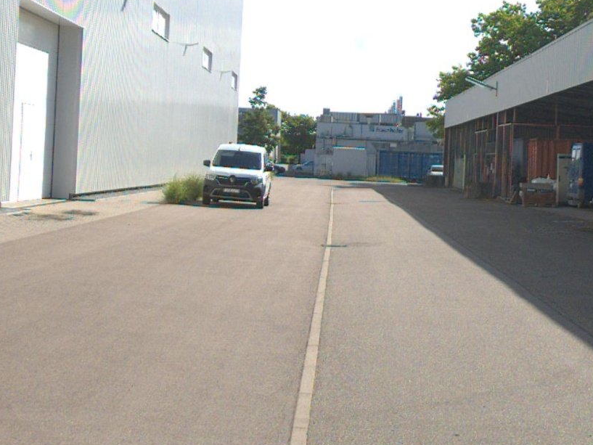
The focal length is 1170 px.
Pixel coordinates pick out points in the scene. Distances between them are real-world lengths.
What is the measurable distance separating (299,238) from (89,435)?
58.3 ft

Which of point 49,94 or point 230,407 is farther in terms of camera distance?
point 49,94

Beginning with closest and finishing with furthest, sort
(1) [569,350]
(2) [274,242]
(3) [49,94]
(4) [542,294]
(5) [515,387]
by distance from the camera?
(5) [515,387] < (1) [569,350] < (4) [542,294] < (2) [274,242] < (3) [49,94]

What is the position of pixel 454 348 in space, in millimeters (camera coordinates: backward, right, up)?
(-9804, 1318, -1003)

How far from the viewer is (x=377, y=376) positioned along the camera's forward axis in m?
8.58

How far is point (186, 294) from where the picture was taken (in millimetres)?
12820

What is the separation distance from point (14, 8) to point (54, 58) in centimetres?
626

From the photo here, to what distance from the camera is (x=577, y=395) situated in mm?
7793

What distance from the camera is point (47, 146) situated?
31194 millimetres

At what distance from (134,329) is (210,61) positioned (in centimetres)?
5395

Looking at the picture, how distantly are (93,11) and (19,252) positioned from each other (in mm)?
17572

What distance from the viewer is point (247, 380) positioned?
8.22m

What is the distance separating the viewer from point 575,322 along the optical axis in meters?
11.5

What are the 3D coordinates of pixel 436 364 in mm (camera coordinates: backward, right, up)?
(-8956, 1069, -1034)

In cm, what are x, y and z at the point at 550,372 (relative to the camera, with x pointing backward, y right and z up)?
(-866, 189, -106)

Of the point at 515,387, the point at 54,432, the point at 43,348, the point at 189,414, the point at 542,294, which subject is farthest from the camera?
the point at 542,294

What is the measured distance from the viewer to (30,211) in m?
25.3

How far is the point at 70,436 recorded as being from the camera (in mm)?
6353

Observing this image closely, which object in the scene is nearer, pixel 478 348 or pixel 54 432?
pixel 54 432

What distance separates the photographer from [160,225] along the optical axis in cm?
2467

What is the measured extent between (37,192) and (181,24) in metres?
21.5

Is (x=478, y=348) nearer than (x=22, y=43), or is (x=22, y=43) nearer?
(x=478, y=348)

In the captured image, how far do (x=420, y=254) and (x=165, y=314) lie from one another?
9606mm
